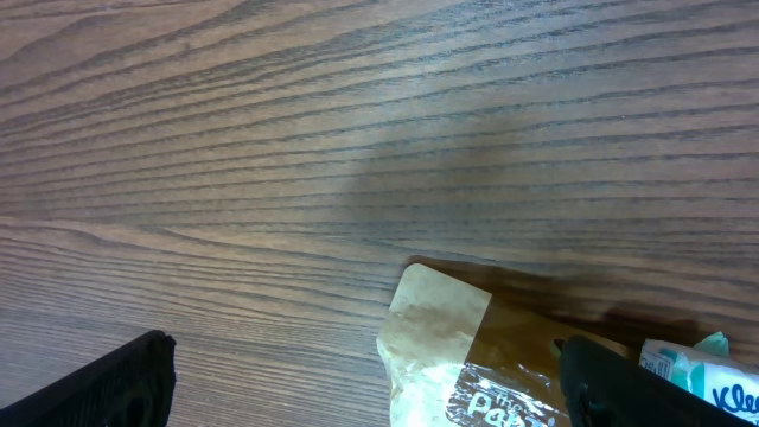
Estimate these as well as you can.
Along where the gripper points, the separation between its tips and the snack bag at pixel (467, 348) is 6.0 cm.
The lateral shift required before the jaws line up with the snack bag at pixel (467, 348) is 4.1 cm right.
